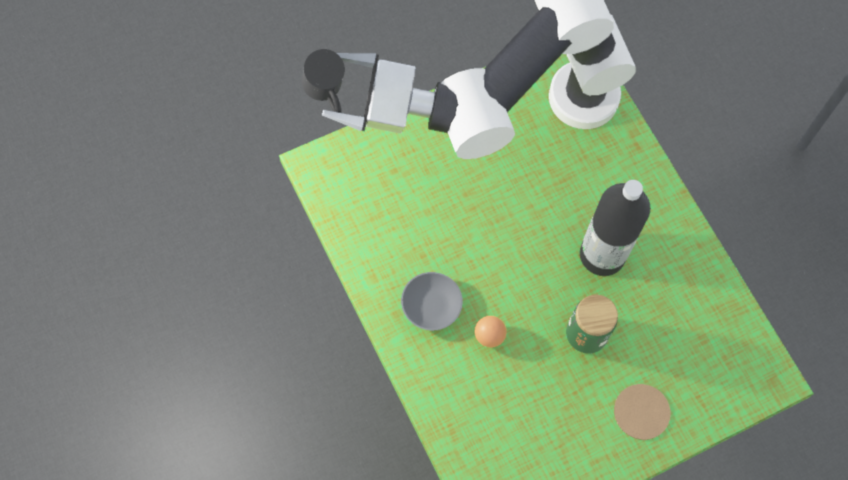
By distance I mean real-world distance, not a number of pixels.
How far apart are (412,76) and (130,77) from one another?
166.6cm

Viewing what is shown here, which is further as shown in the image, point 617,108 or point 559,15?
point 617,108

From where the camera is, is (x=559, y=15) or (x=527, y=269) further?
(x=527, y=269)

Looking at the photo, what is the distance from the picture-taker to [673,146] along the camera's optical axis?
3516 mm

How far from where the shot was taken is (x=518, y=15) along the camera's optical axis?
11.978 ft

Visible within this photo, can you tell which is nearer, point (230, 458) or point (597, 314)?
point (597, 314)

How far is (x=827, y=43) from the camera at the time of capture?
365.1 centimetres

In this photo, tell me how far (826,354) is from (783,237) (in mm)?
336

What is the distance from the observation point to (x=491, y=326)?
89.28 inches

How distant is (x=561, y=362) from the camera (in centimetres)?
230.7

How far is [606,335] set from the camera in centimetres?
222.3

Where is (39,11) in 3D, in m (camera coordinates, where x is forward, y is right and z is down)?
(3.605, -1.091, -0.648)

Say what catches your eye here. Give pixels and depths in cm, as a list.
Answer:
- bottle (615, 228): 215.6 cm
- ball (490, 331): 226.6 cm

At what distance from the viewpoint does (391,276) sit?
7.730 feet

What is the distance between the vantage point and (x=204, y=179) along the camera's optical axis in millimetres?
3434

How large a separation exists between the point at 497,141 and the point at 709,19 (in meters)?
1.767

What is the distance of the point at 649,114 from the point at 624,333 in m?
1.351

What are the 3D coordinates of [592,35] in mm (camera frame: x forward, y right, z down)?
(2130, 283, -343)
